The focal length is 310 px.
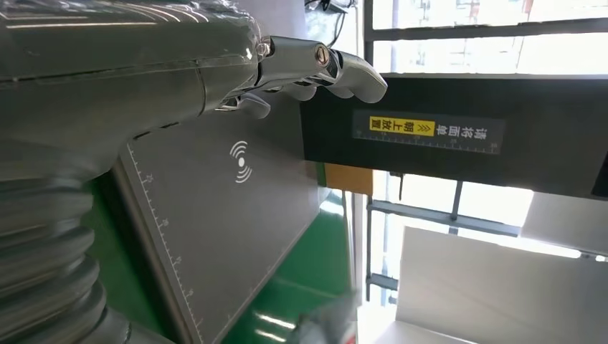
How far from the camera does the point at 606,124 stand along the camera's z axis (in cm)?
32.5

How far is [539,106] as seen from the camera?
13.60 inches

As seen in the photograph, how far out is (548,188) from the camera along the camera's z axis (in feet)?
1.225

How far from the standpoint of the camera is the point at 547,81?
334mm
